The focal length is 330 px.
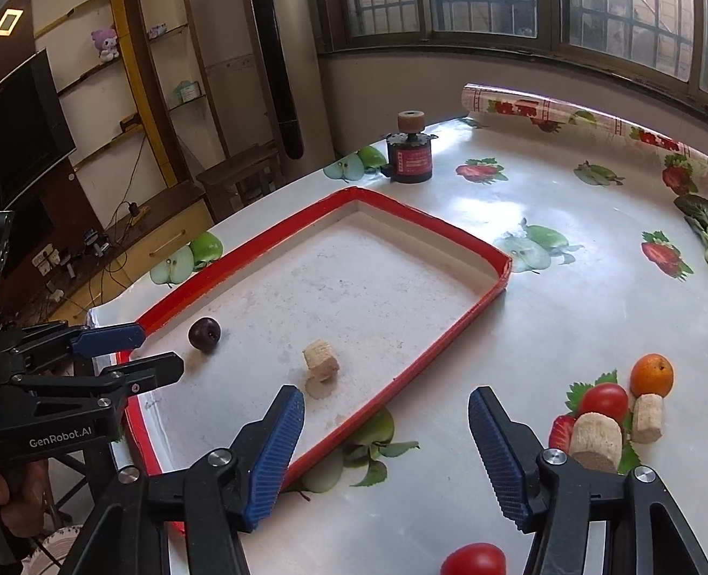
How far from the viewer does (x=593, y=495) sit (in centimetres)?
5.4

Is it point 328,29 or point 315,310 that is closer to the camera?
point 315,310

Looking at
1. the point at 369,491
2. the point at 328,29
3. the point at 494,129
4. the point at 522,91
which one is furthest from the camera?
the point at 328,29

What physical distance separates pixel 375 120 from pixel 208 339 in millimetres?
1903

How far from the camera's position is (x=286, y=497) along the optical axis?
0.169 meters

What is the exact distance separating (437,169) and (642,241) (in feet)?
0.951

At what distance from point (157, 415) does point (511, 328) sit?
0.289 metres

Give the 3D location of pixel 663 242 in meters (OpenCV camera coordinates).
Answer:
(0.366, -0.062, 0.265)

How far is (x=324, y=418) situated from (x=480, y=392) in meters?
0.128

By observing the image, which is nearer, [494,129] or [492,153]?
[492,153]

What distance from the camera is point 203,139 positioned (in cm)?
179.4

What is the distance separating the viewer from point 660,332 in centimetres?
19.1

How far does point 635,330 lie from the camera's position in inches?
7.85

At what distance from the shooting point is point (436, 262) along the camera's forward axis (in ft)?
0.959

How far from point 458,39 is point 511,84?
0.415 meters

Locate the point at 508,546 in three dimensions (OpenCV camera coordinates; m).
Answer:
(0.080, 0.140, 0.124)

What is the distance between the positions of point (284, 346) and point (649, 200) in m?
0.522

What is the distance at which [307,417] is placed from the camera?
20.6 cm

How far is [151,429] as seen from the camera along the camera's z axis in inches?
8.21

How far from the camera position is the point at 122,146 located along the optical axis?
4.909 ft

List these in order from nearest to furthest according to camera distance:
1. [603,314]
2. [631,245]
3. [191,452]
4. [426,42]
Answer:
[191,452], [603,314], [631,245], [426,42]

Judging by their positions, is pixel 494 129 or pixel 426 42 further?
pixel 426 42

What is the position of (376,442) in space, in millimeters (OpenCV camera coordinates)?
(13, 95, 187)
